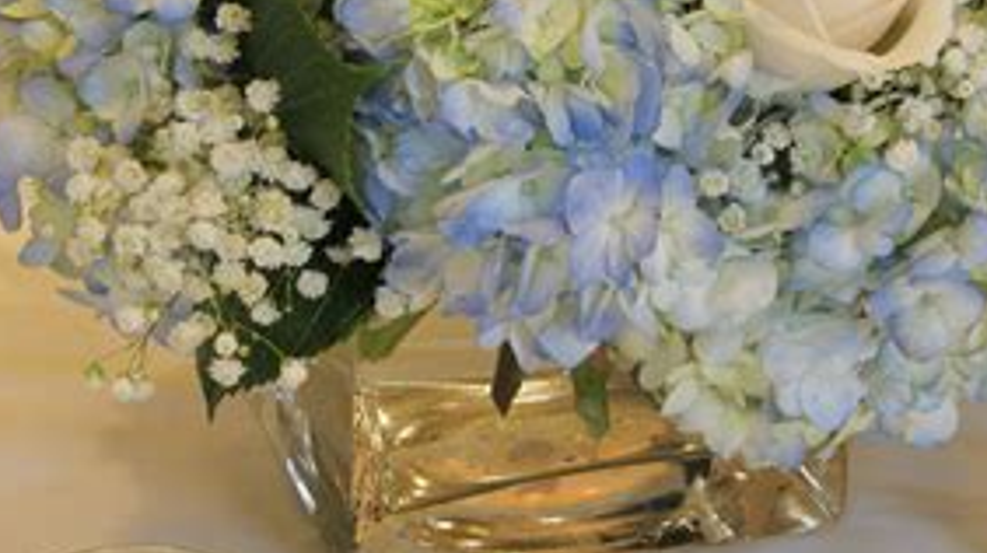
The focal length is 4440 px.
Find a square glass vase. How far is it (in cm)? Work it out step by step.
Location: (512, 470)
Edge pixels: (267, 435), (841, 505)
Apparent span = √((841 − 267)² + (505 − 435)²) = 578 px
Actual span ≈ 13.1 cm
Depth = focal length × actual span ÷ apparent span = 4440 × 13.1 ÷ 578 = 100.6 cm
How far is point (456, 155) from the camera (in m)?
0.899
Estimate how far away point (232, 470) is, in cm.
104.6
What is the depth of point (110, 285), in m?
0.929
